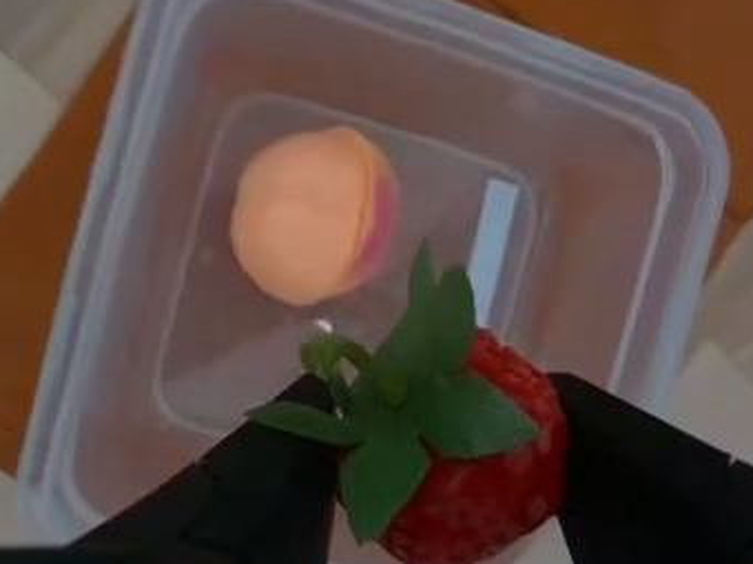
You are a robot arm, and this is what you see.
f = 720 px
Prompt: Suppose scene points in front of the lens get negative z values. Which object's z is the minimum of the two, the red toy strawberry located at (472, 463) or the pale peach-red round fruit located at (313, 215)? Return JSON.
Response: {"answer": "the pale peach-red round fruit"}

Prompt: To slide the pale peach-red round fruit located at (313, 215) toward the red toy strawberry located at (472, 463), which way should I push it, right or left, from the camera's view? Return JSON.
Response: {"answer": "right"}

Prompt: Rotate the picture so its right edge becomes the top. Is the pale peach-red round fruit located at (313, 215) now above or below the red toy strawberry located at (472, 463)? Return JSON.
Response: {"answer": "below"}

